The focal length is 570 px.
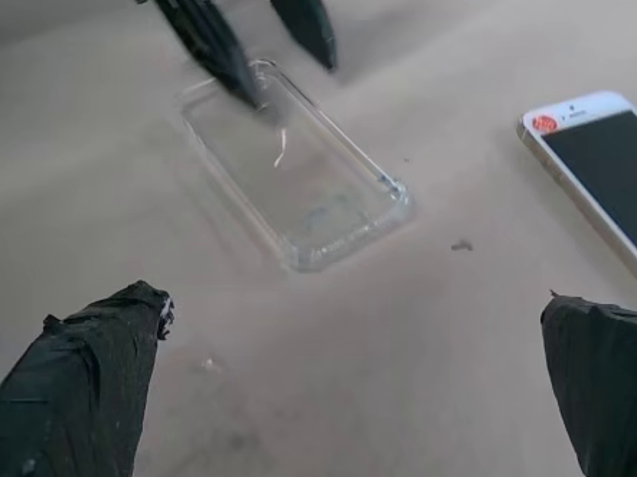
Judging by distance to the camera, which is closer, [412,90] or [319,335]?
[319,335]

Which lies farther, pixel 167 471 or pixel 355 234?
pixel 355 234

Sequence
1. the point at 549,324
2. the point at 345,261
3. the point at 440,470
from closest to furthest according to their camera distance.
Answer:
the point at 549,324, the point at 440,470, the point at 345,261

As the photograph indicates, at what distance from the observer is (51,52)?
12.82 inches

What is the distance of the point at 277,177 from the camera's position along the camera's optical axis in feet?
0.856

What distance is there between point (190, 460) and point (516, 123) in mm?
206

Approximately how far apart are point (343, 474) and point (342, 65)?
204mm

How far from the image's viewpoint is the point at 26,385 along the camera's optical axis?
63 mm

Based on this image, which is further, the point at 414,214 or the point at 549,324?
the point at 414,214

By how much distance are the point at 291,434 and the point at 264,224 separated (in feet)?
0.307

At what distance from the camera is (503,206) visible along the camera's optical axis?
246mm

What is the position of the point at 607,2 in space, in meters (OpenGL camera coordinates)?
(0.161, 0.132, -0.331)

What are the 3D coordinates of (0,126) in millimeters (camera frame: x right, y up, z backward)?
(-166, 59, -292)

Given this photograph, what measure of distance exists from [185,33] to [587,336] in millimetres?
246

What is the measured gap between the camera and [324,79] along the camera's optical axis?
0.294 metres

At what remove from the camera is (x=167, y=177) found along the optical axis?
0.265 m

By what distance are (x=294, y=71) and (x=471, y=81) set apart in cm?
8.9

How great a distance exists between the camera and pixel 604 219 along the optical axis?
0.236 metres

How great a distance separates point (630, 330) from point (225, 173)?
0.210m

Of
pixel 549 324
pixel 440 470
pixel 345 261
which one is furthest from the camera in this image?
pixel 345 261

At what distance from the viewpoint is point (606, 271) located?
226 mm

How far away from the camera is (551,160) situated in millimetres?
255

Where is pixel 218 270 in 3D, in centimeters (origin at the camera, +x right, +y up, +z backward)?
(-4.1, -1.3, -23.3)
